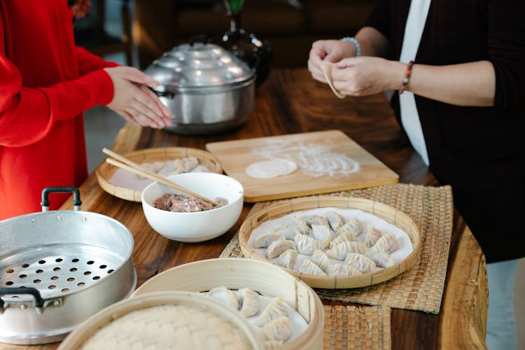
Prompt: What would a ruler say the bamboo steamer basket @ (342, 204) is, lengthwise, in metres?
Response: 0.314 m

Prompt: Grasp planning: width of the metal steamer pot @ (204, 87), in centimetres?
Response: 25.0 cm

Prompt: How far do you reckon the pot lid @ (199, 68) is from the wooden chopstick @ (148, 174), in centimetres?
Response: 45.6 cm

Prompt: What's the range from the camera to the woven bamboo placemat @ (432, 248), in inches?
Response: 54.6 in

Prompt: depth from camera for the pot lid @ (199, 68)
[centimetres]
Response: 183.2 cm

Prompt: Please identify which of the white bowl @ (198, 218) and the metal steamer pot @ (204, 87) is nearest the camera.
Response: the white bowl

